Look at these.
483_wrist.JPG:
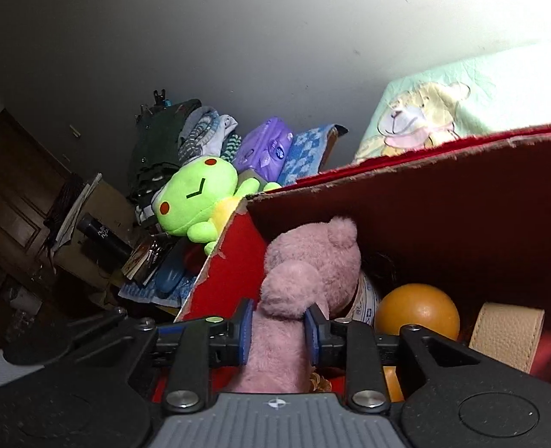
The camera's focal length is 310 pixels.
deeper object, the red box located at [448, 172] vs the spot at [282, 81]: spot at [282, 81]
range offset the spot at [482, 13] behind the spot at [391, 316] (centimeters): 14
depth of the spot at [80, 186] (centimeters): 107
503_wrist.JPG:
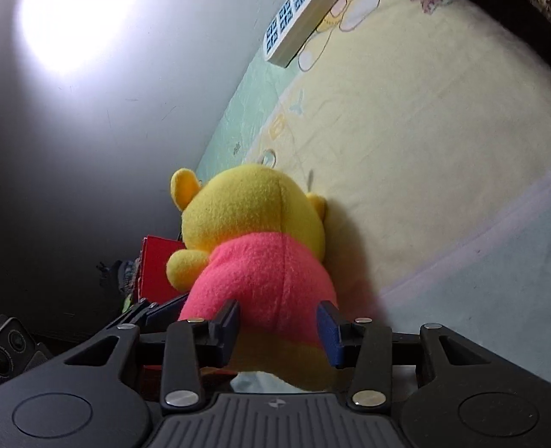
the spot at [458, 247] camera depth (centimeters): 15
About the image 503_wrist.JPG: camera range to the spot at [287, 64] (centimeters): 42
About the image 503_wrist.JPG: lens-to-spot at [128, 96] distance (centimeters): 64
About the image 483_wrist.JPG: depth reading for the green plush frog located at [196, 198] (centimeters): 43
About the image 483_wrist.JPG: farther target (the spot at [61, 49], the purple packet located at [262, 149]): spot at [61, 49]
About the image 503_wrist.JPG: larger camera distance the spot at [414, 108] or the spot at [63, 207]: spot at [63, 207]
